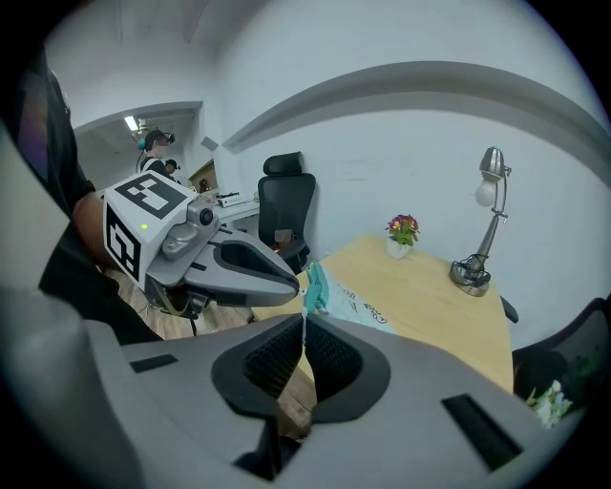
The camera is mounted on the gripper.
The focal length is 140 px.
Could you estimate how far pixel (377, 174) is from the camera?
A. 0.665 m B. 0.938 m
A.
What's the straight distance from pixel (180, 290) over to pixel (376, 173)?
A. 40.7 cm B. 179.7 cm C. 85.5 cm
C.
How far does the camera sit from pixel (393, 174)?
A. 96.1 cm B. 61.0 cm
B.
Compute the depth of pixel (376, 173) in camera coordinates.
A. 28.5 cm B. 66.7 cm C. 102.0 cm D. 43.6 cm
B.
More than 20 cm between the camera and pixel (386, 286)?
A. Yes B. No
A.
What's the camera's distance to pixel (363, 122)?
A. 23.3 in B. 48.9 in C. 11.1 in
A.
